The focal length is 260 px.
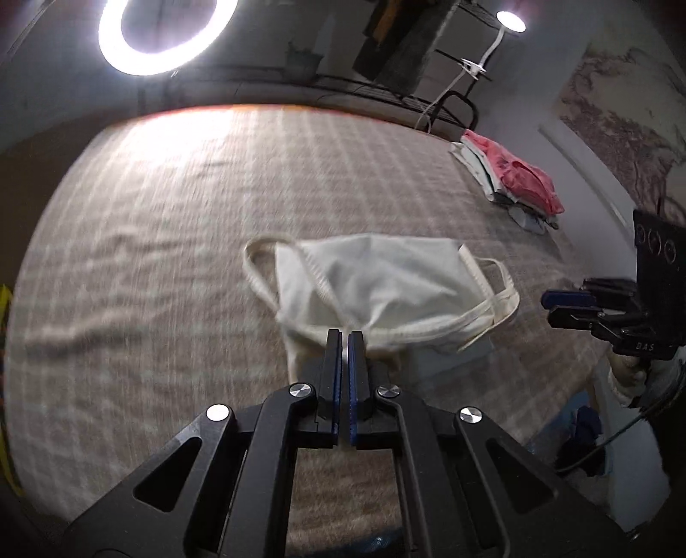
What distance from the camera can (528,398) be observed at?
0.234 m

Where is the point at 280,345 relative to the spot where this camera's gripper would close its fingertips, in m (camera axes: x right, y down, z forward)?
(-0.052, 0.027, 0.078)

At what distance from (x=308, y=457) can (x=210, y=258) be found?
198 mm

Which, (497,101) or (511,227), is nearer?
(511,227)

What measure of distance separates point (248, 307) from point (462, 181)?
1.509 feet

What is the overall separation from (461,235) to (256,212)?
28.5 centimetres

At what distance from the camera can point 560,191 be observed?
928 mm

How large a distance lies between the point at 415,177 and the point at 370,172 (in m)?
0.087

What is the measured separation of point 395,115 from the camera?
1301 mm

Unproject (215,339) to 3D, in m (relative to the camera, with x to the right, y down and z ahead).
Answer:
(-0.106, 0.056, 0.195)

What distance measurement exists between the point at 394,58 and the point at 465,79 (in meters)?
0.959

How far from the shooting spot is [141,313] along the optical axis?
184 millimetres

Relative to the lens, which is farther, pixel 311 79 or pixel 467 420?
pixel 311 79

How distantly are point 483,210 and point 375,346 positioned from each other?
380mm

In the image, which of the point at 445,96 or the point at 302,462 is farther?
the point at 445,96

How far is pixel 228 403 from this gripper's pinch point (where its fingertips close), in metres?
0.118

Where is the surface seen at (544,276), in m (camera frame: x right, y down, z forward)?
(0.375, 0.011, 0.389)

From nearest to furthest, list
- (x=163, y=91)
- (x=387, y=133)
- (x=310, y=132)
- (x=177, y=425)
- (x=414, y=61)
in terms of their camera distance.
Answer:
1. (x=177, y=425)
2. (x=310, y=132)
3. (x=387, y=133)
4. (x=414, y=61)
5. (x=163, y=91)

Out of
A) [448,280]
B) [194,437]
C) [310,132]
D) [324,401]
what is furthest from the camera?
[310,132]

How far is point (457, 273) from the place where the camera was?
10.11 inches

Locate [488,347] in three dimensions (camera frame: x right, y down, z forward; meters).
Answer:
(0.164, 0.087, 0.260)

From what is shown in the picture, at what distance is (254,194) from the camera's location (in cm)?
29.5

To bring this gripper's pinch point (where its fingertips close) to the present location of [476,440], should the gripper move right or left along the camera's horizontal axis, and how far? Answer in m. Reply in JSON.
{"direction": "right", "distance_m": 0.038}

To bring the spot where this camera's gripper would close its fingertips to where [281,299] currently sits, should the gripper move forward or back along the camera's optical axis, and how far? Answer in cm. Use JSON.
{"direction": "forward", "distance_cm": 8.5}

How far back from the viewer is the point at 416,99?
1.116m

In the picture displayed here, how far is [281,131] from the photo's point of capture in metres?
0.391

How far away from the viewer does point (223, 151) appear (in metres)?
0.328
